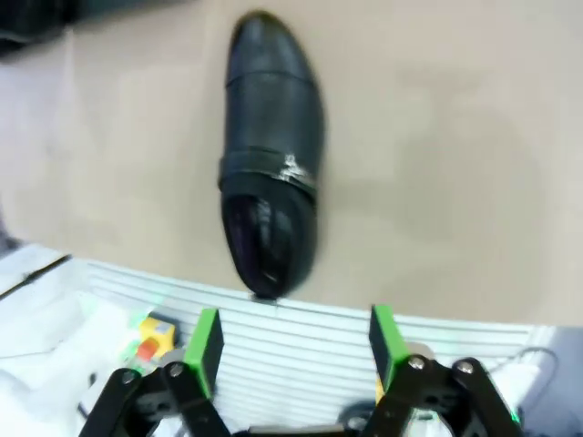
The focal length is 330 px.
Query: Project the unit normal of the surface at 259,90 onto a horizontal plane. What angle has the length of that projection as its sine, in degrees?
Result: 23 deg
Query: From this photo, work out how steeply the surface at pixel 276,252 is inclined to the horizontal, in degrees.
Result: 26 deg
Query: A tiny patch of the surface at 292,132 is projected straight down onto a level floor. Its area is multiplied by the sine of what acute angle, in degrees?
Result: 43 deg
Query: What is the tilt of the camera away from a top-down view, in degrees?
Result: 25 deg
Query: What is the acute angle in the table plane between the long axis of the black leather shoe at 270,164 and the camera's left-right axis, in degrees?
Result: 83 deg
